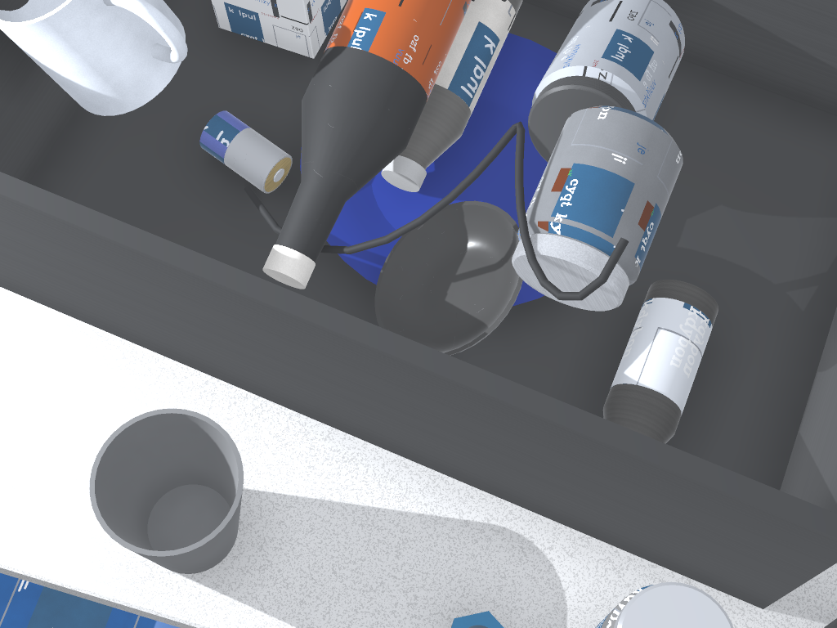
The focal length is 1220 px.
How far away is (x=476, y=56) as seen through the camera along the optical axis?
87.5 centimetres

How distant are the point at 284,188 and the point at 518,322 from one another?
20.0cm

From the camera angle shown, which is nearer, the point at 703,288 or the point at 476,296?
the point at 476,296

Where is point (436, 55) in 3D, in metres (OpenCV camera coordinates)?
(0.012, -0.171, 0.804)

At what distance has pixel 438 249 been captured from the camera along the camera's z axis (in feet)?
2.763

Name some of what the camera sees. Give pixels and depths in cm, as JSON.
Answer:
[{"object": "jar", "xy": [599, 203], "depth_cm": 71.9}]

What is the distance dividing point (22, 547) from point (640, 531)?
15.53 inches

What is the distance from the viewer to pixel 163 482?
786 millimetres

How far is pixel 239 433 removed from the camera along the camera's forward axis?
0.822 m

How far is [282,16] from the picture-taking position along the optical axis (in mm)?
905

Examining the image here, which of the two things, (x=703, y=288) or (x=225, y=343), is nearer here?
(x=225, y=343)

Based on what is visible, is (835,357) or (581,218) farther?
(835,357)

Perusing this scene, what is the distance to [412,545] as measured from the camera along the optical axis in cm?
79.5

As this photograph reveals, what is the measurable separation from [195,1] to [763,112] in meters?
0.454

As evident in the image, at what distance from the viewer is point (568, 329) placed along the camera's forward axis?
860mm

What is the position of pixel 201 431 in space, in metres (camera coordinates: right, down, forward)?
(-0.130, 0.070, 0.727)

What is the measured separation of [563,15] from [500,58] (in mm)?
78

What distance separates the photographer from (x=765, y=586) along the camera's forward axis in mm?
747
